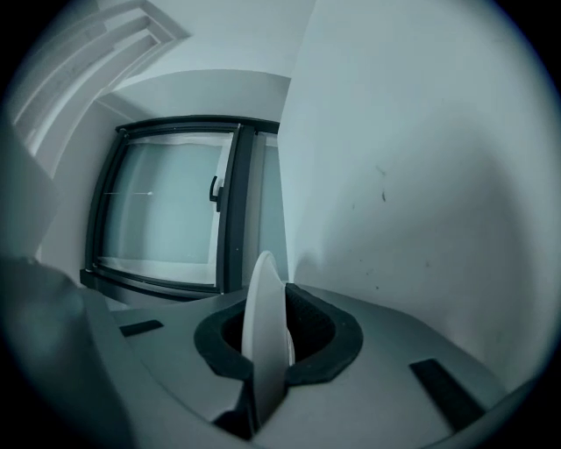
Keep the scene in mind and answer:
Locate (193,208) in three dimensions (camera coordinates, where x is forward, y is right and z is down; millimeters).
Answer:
(520, -392, -59)

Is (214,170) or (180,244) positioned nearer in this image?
(180,244)

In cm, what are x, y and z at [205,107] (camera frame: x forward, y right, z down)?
(45.1, -35.7, -53.4)

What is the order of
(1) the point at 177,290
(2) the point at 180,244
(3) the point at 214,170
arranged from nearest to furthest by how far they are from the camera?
(1) the point at 177,290 < (2) the point at 180,244 < (3) the point at 214,170

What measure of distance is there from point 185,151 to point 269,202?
0.513 meters

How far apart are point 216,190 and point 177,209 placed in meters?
0.202

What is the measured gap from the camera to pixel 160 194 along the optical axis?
48.6 cm

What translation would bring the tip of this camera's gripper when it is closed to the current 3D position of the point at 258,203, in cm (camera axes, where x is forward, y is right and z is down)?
(48.7, -10.2, -13.4)

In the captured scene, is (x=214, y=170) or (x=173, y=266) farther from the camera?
(x=214, y=170)

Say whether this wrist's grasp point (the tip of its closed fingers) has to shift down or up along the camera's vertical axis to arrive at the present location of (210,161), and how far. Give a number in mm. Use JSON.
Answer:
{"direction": "up", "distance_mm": 343}

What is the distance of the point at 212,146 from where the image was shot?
0.576 metres

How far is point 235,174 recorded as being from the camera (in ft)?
1.730

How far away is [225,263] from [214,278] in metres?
0.105

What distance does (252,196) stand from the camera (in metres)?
0.589

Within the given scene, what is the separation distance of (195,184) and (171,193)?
123 mm

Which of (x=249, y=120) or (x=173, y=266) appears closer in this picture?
(x=173, y=266)

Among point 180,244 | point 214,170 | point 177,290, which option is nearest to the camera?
point 177,290

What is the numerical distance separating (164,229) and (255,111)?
2.222 ft

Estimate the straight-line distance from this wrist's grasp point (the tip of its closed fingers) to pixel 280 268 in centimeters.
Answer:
50.3

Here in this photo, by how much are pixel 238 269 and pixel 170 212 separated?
15.85 inches

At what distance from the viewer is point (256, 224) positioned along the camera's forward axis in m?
0.578

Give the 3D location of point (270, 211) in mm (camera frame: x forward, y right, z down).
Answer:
(606, -54, -46)

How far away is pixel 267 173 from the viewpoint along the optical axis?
630mm

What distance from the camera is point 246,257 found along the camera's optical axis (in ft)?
1.775

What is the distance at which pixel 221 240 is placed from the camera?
0.479 m

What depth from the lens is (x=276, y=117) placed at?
1.786 ft
